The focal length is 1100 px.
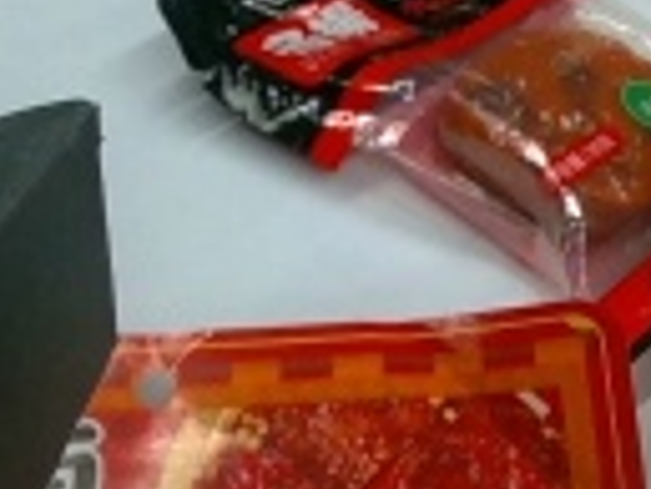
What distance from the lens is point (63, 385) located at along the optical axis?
0.09 m

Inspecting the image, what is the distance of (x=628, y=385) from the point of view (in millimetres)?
205

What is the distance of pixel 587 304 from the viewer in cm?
21.0

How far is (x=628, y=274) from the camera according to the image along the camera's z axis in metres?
0.24

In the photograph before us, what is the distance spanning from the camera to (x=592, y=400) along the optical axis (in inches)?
8.14

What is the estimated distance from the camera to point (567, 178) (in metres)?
0.24

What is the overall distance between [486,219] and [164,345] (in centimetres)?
8.2

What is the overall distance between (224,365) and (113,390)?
0.02m

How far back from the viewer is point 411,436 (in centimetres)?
21.3

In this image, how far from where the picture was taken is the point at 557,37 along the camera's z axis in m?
0.28

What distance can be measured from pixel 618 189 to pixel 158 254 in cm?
10.7

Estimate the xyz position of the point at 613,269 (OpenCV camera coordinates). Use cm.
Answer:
(6.4, 0.6, 23.8)

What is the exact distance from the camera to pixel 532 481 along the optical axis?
0.680 ft

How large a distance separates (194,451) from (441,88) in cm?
11.0

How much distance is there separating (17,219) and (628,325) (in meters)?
0.17

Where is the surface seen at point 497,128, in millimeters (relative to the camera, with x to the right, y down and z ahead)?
(41, -27, 255)

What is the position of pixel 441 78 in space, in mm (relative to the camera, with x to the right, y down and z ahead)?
(29, -41, 271)
